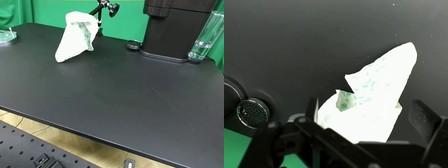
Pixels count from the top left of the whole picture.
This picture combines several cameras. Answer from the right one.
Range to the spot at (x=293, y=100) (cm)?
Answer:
47.0 centimetres
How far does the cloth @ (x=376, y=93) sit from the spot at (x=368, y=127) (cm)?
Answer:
5.9 centimetres
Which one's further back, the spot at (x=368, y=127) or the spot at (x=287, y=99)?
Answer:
the spot at (x=287, y=99)
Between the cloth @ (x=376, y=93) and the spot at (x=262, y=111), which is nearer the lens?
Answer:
the cloth @ (x=376, y=93)
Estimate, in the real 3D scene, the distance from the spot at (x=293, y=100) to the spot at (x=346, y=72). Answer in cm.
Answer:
17.1 centimetres
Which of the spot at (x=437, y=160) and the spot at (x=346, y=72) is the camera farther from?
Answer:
the spot at (x=346, y=72)
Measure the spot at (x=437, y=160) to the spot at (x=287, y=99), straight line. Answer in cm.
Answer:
43.5 centimetres
